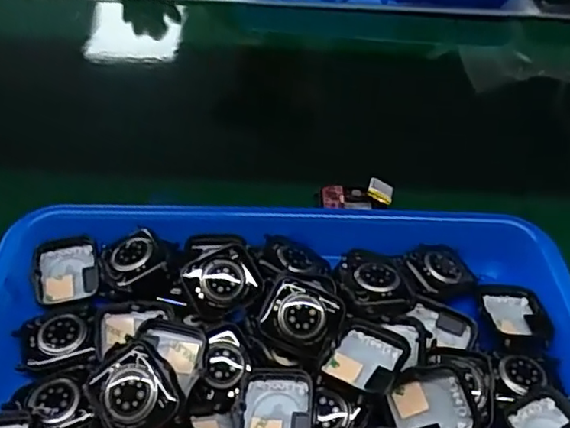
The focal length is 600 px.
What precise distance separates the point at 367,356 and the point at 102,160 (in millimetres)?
976

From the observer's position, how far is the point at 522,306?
0.353 metres

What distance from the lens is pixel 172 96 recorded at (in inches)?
45.52

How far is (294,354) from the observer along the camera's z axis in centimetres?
31.4

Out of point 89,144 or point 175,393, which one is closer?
point 175,393

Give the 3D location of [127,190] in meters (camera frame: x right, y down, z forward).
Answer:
(-0.323, -0.048, 1.235)

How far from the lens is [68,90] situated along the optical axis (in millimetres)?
1041

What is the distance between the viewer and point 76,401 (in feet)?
0.961

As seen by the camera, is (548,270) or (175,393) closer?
(175,393)

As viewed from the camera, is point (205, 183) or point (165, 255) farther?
point (205, 183)

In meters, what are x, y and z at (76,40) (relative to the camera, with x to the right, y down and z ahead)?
(-0.337, -0.282, 0.974)

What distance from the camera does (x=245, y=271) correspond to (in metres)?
0.332

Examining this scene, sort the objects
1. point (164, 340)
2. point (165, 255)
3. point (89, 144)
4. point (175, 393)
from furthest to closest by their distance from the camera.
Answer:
1. point (89, 144)
2. point (165, 255)
3. point (164, 340)
4. point (175, 393)

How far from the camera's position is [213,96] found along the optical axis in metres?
1.198

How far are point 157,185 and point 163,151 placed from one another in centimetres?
7.3

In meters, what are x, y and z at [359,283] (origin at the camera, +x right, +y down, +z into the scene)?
(0.040, 0.038, 0.323)

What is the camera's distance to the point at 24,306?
1.096 feet

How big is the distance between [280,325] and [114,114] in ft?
2.974

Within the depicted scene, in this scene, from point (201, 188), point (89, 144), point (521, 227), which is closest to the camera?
point (521, 227)

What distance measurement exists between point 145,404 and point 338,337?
0.101m

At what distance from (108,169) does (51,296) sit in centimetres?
89.1

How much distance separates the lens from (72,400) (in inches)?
11.52

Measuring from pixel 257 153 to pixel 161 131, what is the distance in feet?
0.856
